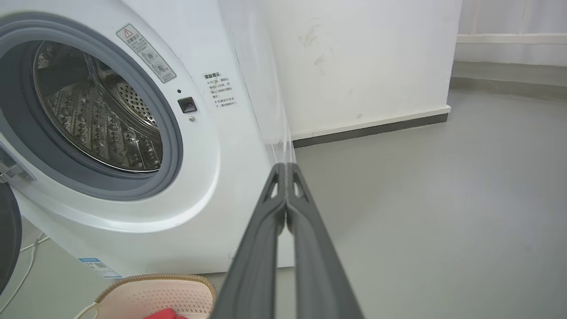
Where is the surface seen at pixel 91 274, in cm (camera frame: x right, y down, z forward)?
(-66.4, 40.9, 72.8)

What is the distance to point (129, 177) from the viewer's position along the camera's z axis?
1.686ft

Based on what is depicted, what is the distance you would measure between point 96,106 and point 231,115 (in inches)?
24.73

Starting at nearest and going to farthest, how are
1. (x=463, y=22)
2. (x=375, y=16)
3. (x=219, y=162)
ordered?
1. (x=219, y=162)
2. (x=375, y=16)
3. (x=463, y=22)

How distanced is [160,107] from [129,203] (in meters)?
0.262

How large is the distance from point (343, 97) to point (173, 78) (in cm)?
74.4

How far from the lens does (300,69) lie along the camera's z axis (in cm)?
86.1

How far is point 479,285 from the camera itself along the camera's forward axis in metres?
0.442

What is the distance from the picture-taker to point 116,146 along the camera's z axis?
69.3 cm

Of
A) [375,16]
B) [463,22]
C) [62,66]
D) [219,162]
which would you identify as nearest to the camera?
[219,162]

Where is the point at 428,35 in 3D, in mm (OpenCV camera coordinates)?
(530, -440, 773)

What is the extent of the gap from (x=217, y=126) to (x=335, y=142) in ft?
2.550

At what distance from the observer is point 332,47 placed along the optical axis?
2.660ft

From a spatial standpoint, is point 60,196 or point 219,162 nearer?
point 219,162

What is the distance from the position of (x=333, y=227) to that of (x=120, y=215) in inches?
21.79

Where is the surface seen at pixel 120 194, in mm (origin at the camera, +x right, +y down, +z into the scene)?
(-338, 79, 451)

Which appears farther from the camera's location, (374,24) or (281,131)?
(374,24)

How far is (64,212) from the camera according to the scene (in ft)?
1.546

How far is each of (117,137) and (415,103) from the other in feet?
3.717

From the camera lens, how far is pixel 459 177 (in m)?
0.689

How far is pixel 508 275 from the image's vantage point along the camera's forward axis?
0.440m

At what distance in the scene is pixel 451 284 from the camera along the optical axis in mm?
459

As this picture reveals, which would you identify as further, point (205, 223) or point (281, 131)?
point (281, 131)
